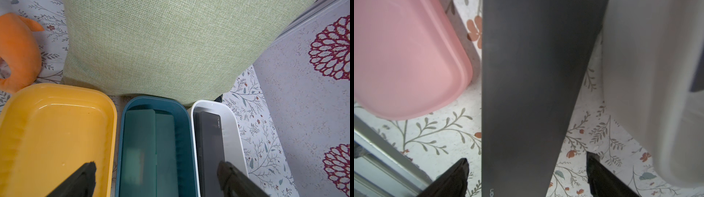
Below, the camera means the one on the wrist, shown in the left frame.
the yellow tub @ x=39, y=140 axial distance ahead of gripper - 121 mm.
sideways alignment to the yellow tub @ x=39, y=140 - 220 mm left.
